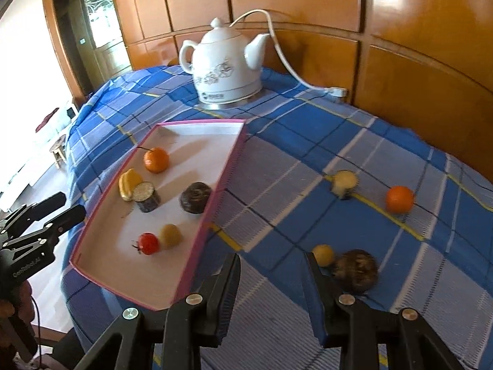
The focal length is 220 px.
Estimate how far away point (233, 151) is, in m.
0.293
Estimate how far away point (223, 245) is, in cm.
23.4
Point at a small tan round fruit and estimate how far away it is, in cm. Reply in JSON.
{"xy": [324, 254], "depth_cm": 20.6}
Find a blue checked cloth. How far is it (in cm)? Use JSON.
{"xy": [441, 241], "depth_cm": 21.6}
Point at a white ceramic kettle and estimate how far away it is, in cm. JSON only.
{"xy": [224, 69], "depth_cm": 35.0}
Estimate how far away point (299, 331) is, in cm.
17.7
